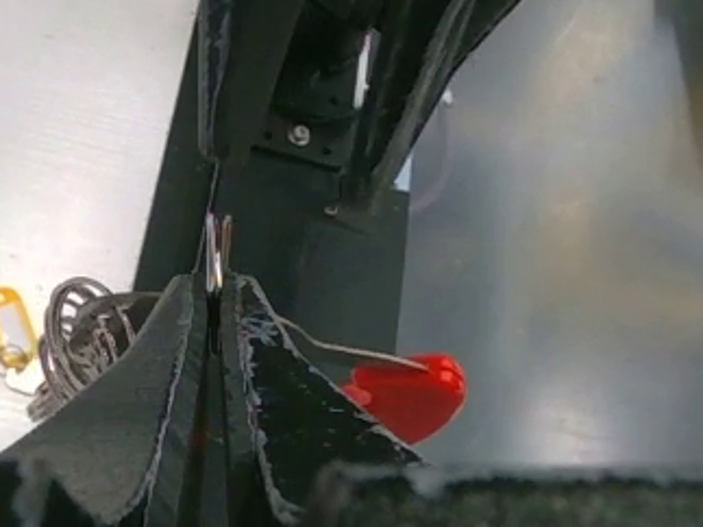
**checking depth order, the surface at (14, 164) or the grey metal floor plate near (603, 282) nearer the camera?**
the surface at (14, 164)

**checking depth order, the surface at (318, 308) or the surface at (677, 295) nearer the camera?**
the surface at (318, 308)

